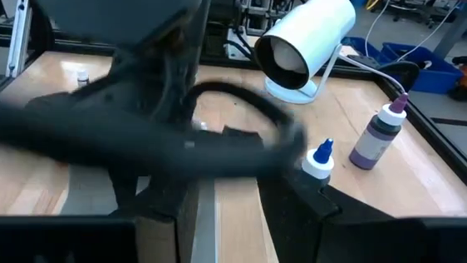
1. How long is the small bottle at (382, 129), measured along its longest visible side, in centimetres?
11.4
